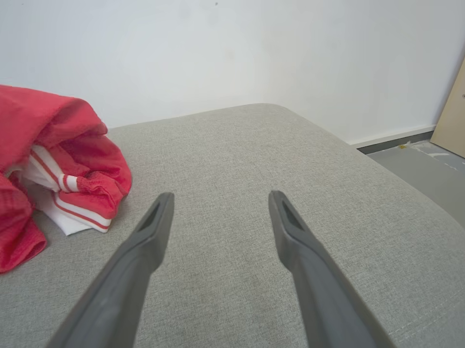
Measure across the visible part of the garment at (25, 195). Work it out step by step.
Actual size ≈ 15.9 cm
Edges: (25, 88), (25, 261)
Apparent size = 261 − 88 = 173 px
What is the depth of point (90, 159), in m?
0.257
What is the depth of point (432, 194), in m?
0.717
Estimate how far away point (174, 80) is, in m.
0.621
